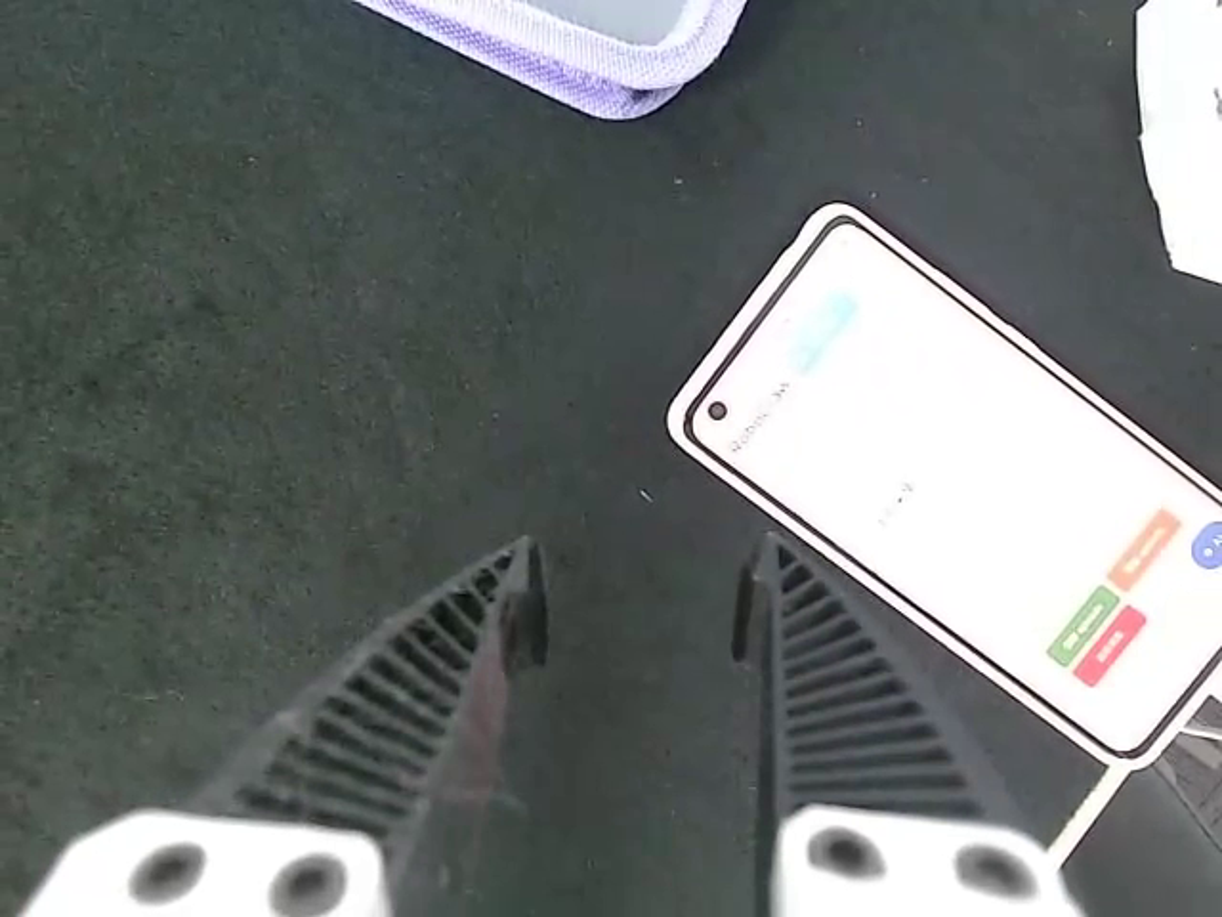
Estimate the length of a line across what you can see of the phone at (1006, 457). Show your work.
Real size ~ 7.9 cm
Opposite edges: (895, 607), (1070, 373)
Size in pixels = sqrt((1070 - 895)**2 + (607 - 373)**2) = 292 px
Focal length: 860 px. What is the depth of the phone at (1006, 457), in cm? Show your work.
Distance = focal length * real size / size in pixels = 860 * 7.9 / 292 = 23.3 cm
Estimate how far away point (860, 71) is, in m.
0.233
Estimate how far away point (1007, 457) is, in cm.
23.5
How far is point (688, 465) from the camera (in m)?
0.236
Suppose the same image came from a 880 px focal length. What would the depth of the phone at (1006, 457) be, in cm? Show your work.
Distance = focal length * real size / size in pixels = 880 * 7.9 / 292 = 23.8 cm
